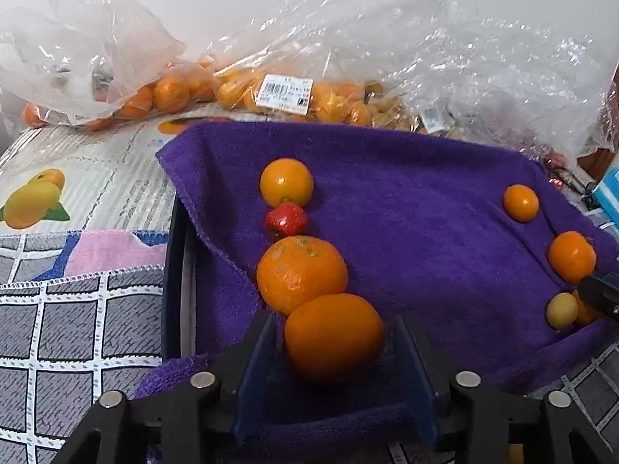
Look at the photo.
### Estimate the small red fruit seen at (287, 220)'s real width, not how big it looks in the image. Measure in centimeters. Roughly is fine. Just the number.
2

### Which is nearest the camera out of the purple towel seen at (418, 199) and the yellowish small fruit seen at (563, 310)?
yellowish small fruit

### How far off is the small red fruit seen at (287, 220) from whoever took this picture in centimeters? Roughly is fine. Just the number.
17

